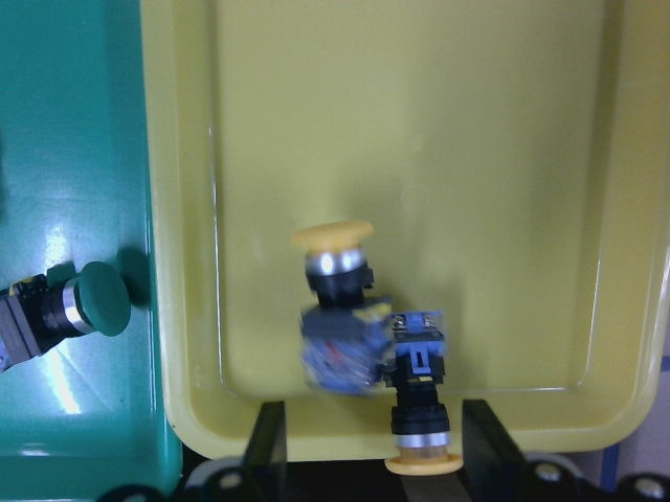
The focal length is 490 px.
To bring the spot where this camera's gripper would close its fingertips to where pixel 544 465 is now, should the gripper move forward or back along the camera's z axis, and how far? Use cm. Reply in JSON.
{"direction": "back", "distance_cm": 5.1}

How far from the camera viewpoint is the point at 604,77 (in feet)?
0.846

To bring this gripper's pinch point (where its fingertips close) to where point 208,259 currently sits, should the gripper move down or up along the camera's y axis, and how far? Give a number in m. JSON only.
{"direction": "up", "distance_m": 0.053}

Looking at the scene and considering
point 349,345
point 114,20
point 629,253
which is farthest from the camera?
point 629,253

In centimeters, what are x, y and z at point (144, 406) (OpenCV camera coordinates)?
(-10.8, 8.7, 27.4)

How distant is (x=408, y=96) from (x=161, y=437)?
22.2 cm

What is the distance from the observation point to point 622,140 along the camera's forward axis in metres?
0.259

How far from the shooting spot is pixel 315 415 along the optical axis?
10.56 inches

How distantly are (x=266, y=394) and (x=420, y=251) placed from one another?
0.390ft

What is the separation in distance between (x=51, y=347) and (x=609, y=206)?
30.3 cm

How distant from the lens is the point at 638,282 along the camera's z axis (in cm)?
25.8

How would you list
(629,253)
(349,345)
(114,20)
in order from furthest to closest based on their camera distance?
(629,253)
(114,20)
(349,345)

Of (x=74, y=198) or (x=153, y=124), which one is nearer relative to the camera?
(x=153, y=124)

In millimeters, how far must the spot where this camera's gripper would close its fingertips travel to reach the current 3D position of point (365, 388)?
60

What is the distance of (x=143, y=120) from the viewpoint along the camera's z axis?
24.3 cm

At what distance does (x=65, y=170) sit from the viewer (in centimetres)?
24.8

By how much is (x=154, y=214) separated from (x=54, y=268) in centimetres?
7.5

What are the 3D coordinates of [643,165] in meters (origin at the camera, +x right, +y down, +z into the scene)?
(0.159, -0.044, 0.252)

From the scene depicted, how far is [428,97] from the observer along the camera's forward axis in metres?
0.254

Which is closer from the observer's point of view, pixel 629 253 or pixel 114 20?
pixel 114 20

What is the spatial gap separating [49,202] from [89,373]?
0.313 ft

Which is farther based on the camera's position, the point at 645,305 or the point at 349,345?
the point at 645,305

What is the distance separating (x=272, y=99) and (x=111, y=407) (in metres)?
0.191

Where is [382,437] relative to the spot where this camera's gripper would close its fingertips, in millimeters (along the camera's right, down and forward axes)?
(12, 42, 99)

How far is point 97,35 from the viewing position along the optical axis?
23.7 cm

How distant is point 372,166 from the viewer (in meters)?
0.258

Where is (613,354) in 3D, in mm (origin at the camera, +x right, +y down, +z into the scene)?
(154, 58, 271)
